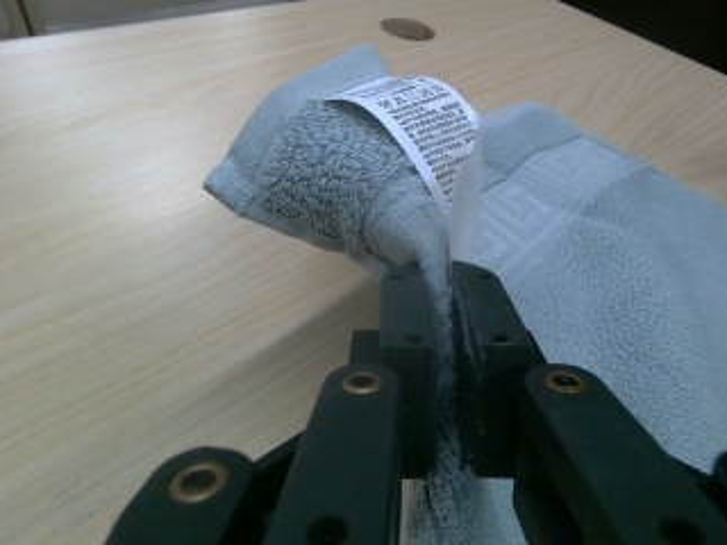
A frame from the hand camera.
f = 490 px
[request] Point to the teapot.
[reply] not visible
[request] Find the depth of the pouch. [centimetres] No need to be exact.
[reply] pouch not visible
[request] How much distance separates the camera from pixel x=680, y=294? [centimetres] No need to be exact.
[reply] around 23 centimetres
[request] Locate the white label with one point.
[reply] x=423, y=126
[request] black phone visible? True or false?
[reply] false
